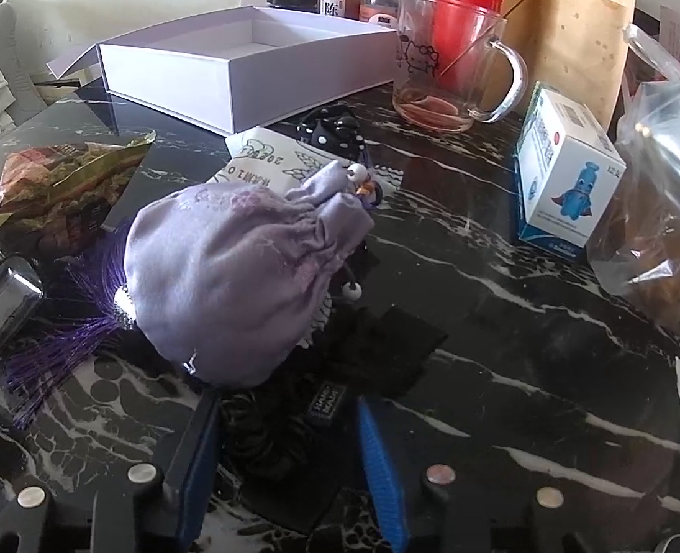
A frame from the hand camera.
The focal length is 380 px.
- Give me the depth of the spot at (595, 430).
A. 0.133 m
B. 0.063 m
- A
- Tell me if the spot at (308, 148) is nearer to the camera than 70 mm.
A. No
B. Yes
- A
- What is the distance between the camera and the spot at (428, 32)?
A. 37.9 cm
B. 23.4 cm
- B
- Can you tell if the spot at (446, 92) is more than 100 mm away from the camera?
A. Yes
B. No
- A
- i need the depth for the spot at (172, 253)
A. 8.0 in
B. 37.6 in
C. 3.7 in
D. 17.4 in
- C
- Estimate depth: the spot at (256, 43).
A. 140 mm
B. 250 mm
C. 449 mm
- C
